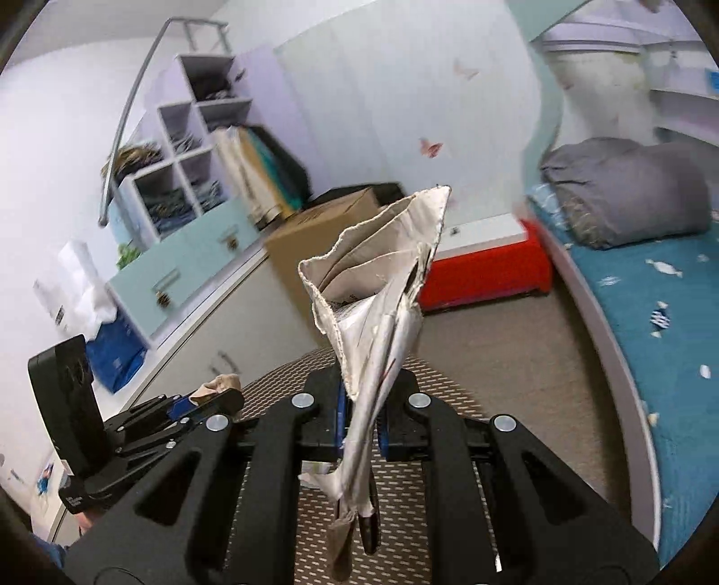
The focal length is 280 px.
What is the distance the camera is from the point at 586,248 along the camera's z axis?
82.6 centimetres

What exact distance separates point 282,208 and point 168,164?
60.1cm

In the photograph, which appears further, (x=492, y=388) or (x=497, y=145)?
(x=497, y=145)

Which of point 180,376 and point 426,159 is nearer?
point 180,376

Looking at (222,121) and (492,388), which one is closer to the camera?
(492,388)

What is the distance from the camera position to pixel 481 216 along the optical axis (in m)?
1.518

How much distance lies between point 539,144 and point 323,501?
1.708 metres

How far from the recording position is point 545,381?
2.960ft

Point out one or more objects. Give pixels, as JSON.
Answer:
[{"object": "beige wad", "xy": [220, 384]}, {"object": "folded newspaper", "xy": [377, 296]}]

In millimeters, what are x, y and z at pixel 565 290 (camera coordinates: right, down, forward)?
(1143, 75, 1239)

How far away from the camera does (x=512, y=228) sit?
1.282m

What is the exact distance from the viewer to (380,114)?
1.358 meters

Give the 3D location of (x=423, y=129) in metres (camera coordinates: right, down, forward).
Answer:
(0.340, -0.814, 1.346)

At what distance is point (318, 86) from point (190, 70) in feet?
2.581

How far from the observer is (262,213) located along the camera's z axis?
1.247m

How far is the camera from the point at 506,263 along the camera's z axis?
1255 mm

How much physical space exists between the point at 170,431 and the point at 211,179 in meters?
1.349

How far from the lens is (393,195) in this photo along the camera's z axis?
1.446m
